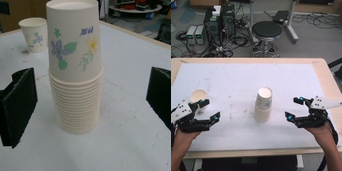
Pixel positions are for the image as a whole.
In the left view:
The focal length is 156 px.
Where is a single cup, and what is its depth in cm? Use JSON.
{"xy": [33, 34], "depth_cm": 41.1}
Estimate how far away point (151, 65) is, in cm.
38.6
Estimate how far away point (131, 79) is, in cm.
34.3
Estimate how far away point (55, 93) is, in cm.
20.7
